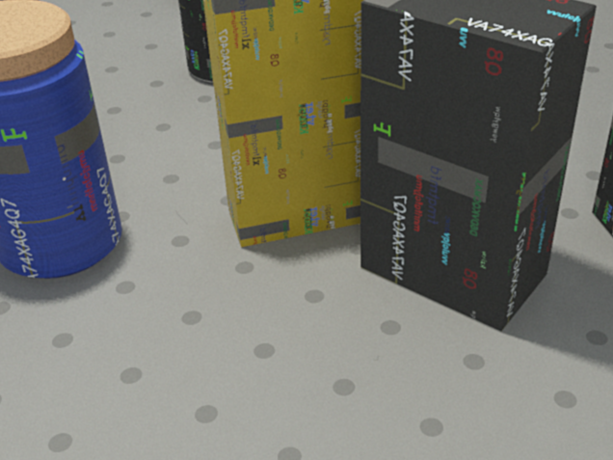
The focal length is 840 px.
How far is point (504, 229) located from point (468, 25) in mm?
102

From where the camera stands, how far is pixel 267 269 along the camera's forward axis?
495 mm

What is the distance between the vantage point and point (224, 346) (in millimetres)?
447

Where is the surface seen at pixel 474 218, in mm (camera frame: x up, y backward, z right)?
(6, -416, 84)

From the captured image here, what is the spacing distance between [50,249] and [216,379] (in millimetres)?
126

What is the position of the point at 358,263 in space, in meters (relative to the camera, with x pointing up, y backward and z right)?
(-0.020, -0.496, 0.030)

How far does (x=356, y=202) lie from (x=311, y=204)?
1.12 inches

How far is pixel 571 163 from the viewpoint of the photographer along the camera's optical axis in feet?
1.869

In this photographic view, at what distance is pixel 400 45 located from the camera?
0.390 meters

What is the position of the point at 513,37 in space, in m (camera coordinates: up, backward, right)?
(0.082, -0.356, 0.088)

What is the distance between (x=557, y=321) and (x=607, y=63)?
31.7 cm

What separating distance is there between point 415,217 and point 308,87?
0.302 ft

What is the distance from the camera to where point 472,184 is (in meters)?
0.406

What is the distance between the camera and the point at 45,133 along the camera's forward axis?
0.435m

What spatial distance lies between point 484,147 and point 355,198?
13.4cm

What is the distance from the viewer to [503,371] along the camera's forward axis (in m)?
0.425

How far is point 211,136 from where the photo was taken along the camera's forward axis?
613 millimetres

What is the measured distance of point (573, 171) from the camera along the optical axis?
562 mm
